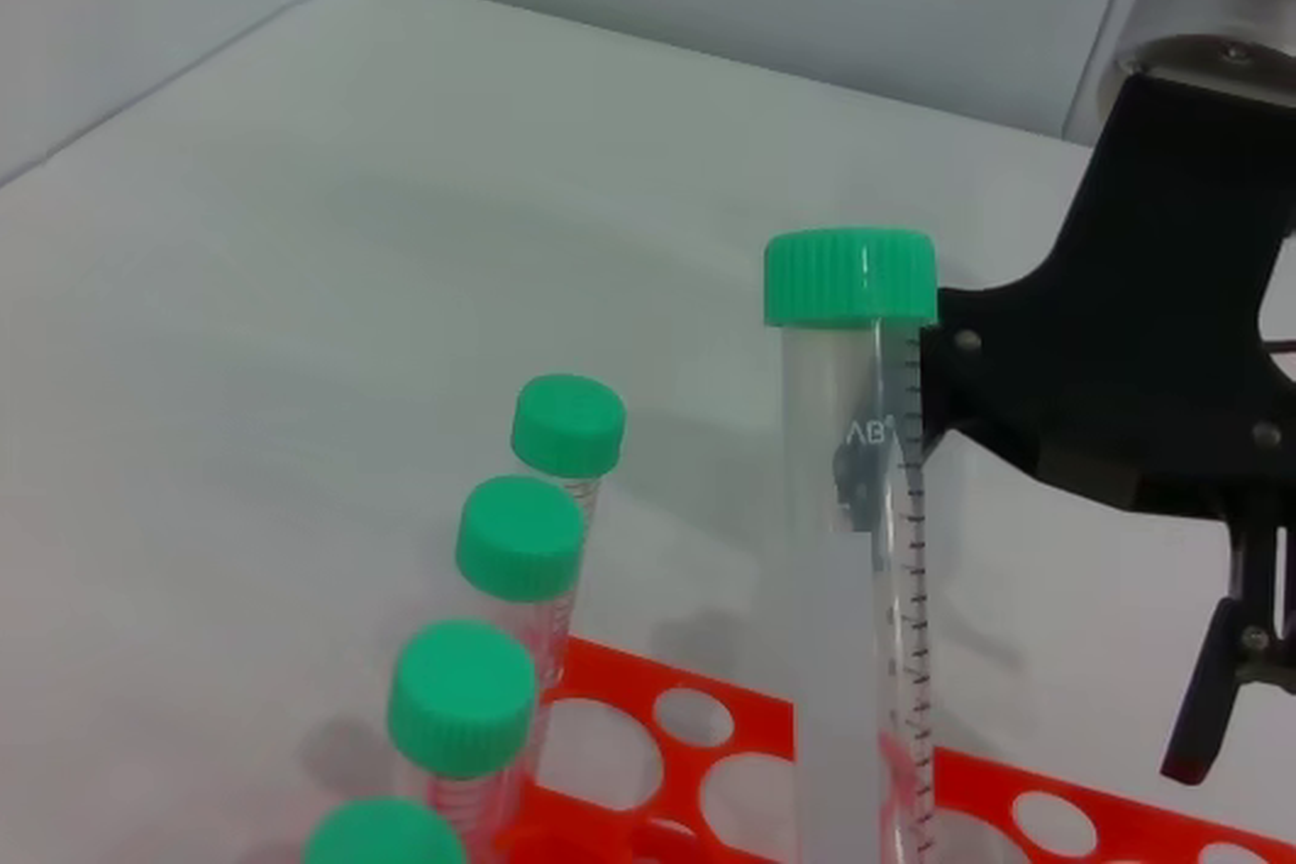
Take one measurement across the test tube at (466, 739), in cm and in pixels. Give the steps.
Actual span ≈ 1.9 cm
Edges: (389, 724), (521, 750)
Span in pixels = √((521 − 389)² + (750 − 724)²) = 135 px
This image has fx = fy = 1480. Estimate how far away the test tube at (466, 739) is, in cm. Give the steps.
Distance from the camera = focal length × actual span ÷ span in pixels = 1480 × 1.9 ÷ 135 = 20.8 cm
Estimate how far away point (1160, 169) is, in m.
0.319
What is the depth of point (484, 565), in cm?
24.2
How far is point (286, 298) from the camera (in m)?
0.519
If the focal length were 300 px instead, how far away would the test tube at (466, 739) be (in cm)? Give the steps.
Distance from the camera = focal length × actual span ÷ span in pixels = 300 × 1.9 ÷ 135 = 4.2 cm
